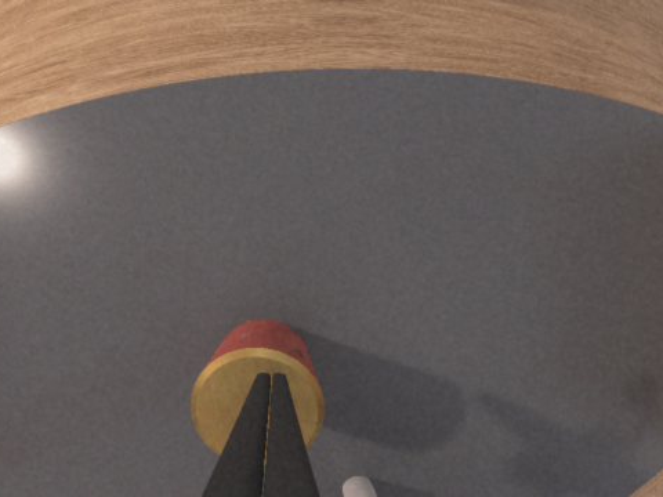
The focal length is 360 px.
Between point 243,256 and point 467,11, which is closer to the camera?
point 243,256

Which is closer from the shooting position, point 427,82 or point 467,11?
point 427,82

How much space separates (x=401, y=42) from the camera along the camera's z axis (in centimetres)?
120.5

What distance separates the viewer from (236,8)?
1.118 m

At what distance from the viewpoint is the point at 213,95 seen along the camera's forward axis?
0.940 ft

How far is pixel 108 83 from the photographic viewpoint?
103.4cm

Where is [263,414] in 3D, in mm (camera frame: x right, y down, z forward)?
(-24, 61, 121)

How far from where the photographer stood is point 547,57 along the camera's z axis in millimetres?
1324

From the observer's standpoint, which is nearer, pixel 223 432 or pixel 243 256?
pixel 223 432

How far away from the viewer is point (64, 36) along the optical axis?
1.005 meters

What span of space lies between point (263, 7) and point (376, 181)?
1222 millimetres

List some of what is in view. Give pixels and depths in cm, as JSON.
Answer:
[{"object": "can", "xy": [239, 373], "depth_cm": 17.4}]

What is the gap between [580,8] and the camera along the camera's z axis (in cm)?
141.3

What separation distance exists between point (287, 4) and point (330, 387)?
1.360 m

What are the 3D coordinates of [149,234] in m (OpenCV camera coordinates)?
(-0.151, -0.012, 0.273)

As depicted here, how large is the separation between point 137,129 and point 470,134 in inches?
12.21

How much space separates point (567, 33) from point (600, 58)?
0.843ft

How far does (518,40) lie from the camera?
130.1 cm
